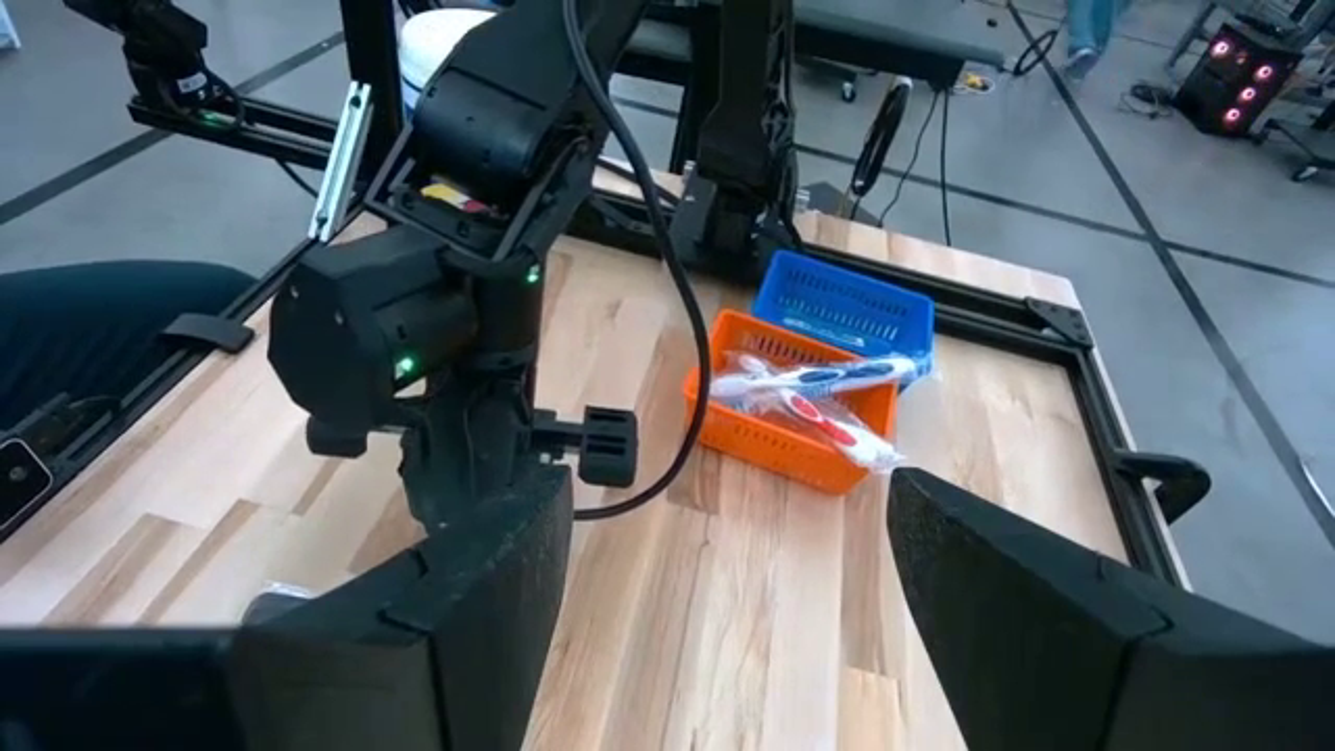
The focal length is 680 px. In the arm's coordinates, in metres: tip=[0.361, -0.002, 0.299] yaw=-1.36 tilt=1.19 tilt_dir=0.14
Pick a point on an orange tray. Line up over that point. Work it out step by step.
Orange tray: at (785, 434)
Where the gripper would land: below the image
Gap right in the image ≈ 0.116 m
Gap up in the image ≈ 0.256 m
Image right, in the arm's axes = (cos(yaw), sin(yaw)) = (cos(-1.36), sin(-1.36)) = (0.209, -0.978)
Image up, in the arm's axes = (-sin(yaw), cos(yaw)) = (0.978, 0.209)
Move = gap right · image right + gap up · image up = 0.116 · (0.209, -0.978) + 0.256 · (0.978, 0.209) = (0.275, -0.060) m
Target = tip + move = (0.361, -0.002) + (0.275, -0.060) = (0.636, -0.062) m
Distance to move = √(0.275² + (-0.060)²) = 0.281 m
Lined up already (within 0.02 m)? 0.281 ≥ 0.02, so no
